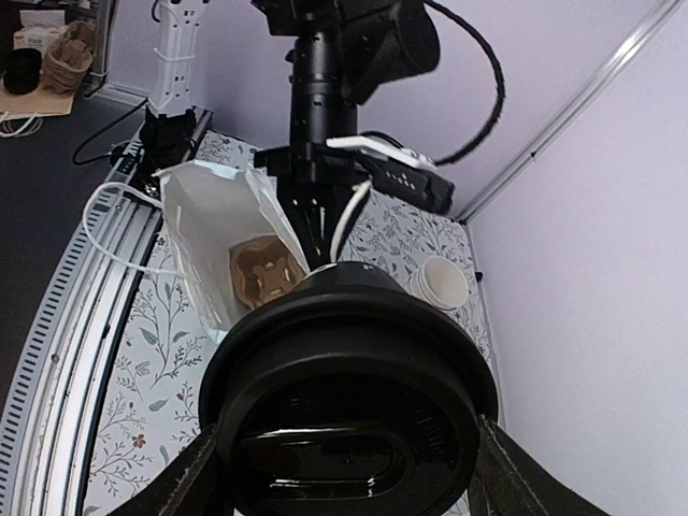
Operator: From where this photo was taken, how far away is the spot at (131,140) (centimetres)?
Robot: 62.7 centimetres.
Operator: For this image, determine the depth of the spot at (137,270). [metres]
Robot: 0.504 metres.
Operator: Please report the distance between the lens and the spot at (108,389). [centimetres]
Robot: 39.4 centimetres.
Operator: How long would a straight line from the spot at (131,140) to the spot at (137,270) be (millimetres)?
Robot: 302 millimetres.
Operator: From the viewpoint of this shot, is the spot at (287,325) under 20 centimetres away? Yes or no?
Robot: Yes.
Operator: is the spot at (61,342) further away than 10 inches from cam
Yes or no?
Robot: Yes.
